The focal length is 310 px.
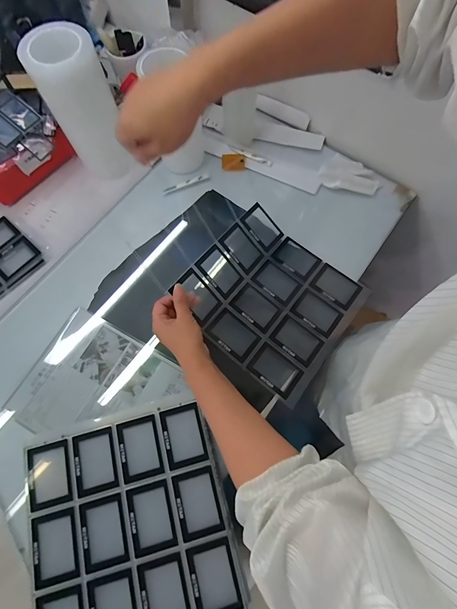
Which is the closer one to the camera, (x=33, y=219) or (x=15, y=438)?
(x=15, y=438)

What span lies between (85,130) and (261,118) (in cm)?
39.3

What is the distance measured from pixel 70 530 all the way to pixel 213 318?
14.48 inches

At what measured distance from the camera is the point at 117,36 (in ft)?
2.17

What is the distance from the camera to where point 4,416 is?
50.9cm

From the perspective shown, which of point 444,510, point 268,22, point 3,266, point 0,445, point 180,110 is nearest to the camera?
point 444,510

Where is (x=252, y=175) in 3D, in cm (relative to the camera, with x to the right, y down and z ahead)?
(5.3, -28.3, 67.7)

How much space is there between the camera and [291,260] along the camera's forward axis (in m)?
0.60

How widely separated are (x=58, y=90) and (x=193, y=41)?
0.951ft

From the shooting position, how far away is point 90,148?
608 mm

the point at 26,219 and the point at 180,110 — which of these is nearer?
the point at 180,110

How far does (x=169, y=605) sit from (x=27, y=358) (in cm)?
44.2

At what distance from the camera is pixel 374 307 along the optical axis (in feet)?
3.59

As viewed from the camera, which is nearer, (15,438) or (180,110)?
(180,110)

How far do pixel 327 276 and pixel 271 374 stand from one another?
0.733ft

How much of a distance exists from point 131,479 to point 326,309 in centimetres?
43.0

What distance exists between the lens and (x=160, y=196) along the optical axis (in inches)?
26.18

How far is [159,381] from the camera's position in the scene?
1.768 ft

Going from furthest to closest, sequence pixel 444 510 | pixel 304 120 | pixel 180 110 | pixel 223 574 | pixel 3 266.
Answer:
1. pixel 304 120
2. pixel 3 266
3. pixel 223 574
4. pixel 180 110
5. pixel 444 510

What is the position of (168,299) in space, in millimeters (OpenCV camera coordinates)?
(-97, -8, 496)

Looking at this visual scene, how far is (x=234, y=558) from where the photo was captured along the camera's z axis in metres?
0.42

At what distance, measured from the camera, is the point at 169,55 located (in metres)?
0.51

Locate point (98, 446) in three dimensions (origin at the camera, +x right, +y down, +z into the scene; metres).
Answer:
(-0.198, 0.215, 0.467)
